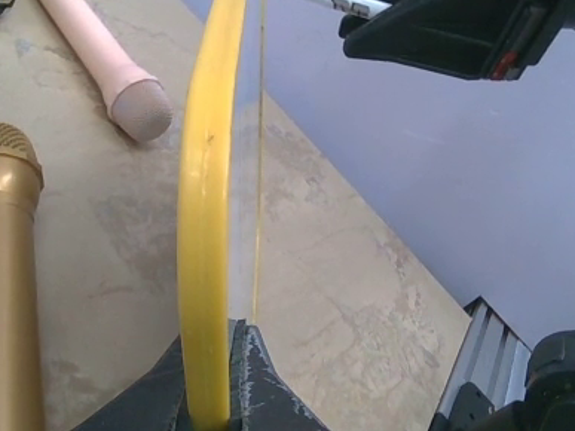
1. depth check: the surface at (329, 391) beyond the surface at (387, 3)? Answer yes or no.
Yes.
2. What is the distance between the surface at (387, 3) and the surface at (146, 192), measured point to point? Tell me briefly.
Straight line: 224 millimeters.
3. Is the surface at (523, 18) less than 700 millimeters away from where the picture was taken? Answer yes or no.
Yes.
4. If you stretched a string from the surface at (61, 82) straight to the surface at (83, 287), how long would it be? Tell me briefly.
Around 204 millimeters, point to point.
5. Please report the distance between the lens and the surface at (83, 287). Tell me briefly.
340 millimeters.
